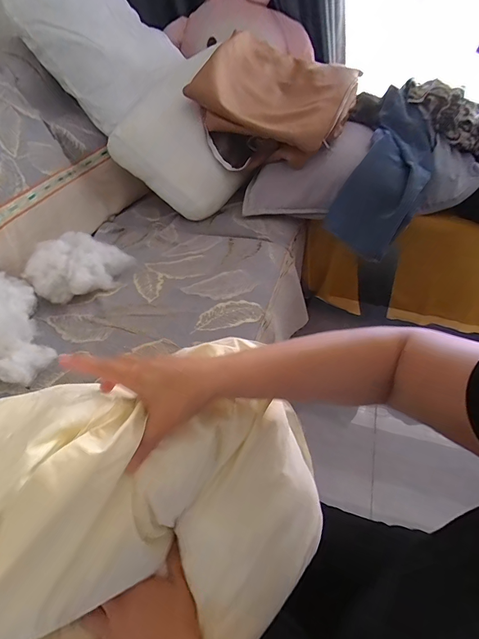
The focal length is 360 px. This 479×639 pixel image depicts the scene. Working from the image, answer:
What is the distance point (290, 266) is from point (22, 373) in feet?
2.299

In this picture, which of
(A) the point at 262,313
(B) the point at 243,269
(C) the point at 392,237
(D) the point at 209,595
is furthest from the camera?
(C) the point at 392,237

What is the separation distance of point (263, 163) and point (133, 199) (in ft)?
1.554

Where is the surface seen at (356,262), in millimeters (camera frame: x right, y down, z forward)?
(381, -184, 1162)

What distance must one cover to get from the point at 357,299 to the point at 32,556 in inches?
49.34

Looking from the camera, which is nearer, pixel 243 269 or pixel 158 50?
pixel 243 269

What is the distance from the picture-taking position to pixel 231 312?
79.2 cm

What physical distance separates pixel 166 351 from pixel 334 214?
67.1 centimetres

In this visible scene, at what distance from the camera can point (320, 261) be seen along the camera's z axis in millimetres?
1214

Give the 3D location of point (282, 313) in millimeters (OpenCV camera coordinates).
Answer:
(110, -17, 913)

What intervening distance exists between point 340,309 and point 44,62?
1.281 m

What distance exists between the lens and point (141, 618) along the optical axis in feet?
1.187

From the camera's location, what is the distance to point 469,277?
1.092m

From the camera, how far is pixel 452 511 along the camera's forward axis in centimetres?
87.0

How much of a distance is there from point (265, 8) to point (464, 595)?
1.605m

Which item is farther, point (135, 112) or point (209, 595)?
point (135, 112)

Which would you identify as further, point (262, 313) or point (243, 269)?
point (243, 269)

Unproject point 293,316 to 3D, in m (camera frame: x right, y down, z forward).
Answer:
(0.148, -0.007, 0.975)

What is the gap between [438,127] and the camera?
946mm

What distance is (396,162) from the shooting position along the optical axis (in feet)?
3.177

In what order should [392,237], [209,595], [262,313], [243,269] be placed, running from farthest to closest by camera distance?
[392,237], [243,269], [262,313], [209,595]

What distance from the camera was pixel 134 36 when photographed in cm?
110.4

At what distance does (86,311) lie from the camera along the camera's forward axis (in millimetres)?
817
